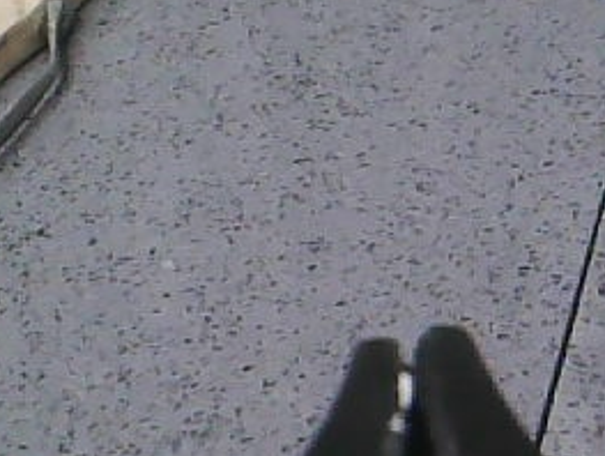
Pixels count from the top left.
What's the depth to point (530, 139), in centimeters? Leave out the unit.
37.1
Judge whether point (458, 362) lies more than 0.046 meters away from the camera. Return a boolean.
true
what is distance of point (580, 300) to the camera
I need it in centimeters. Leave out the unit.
32.6
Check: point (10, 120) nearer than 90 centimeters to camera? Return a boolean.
true
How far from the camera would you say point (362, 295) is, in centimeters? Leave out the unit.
33.6
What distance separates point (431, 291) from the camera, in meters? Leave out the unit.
0.335
